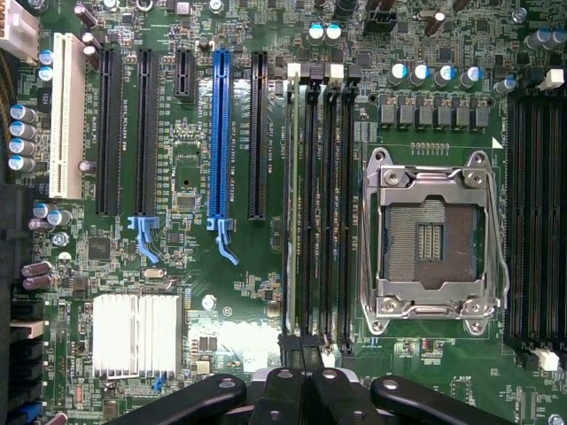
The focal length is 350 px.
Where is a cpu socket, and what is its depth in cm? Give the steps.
Position in the image: (431, 265)
Edges: (433, 319), (437, 167)
Apparent span = sqrt((437 - 433)^2 + (319 - 167)^2) = 152 px
Real span ≈ 8.3 cm
Distance from the camera = focal length * real span / apparent span = 350 * 8.3 / 152 = 19.1 cm
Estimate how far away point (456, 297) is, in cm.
19.0
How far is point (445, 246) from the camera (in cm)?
19.2
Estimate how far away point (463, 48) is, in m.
0.196
